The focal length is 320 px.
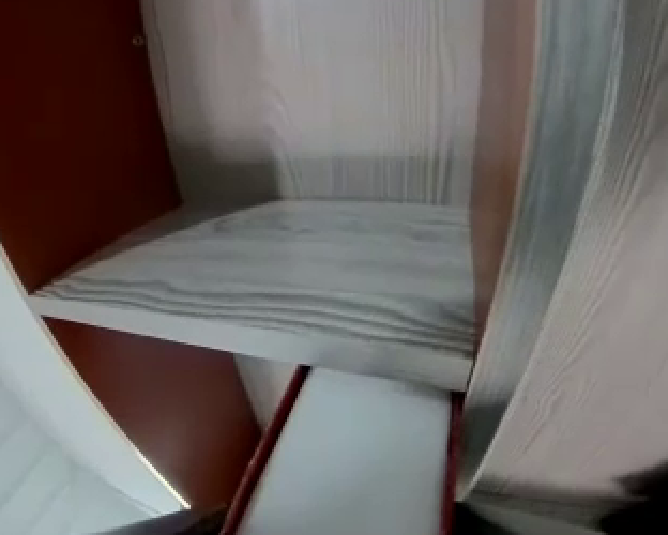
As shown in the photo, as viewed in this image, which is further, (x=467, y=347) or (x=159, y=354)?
(x=159, y=354)

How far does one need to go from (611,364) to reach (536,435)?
0.098 m

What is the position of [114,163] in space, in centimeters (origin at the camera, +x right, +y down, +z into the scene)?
(-13.6, -7.1, 18.6)

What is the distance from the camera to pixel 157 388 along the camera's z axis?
22.1cm

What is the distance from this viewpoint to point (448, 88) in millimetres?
162

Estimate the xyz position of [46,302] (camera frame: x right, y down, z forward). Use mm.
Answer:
(-147, 9, 135)

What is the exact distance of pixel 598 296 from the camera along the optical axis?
0.170 meters

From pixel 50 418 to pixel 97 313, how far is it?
1.446 meters

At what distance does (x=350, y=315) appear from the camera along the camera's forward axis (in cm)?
9.4

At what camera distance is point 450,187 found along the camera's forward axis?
0.181 meters

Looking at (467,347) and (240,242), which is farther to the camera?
(240,242)

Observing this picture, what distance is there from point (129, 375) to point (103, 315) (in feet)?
0.350

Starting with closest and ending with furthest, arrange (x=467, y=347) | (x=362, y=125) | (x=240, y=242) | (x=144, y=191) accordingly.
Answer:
(x=467, y=347) → (x=240, y=242) → (x=362, y=125) → (x=144, y=191)

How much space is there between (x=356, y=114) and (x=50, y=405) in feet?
4.211

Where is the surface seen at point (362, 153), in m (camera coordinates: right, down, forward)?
(0.016, -0.067, 0.191)

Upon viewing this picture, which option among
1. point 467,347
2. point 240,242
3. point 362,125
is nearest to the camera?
point 467,347

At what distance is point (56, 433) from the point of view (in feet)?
3.601

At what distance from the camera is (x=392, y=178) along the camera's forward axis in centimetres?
19.1

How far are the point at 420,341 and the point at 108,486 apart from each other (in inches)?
92.18

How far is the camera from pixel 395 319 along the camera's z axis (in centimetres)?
9.0

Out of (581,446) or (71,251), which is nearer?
(71,251)

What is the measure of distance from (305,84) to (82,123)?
128 mm

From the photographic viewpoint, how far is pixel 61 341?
15.1cm
